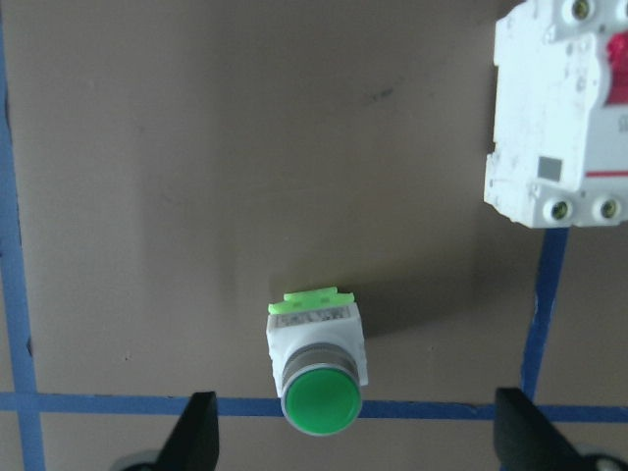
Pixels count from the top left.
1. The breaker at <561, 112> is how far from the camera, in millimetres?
Approx. 146 millimetres
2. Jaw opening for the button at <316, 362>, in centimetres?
Approx. 3.7 centimetres
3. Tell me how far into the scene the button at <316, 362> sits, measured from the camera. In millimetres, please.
Approx. 151 millimetres
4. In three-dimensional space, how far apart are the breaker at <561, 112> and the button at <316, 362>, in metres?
Approx. 0.114 metres
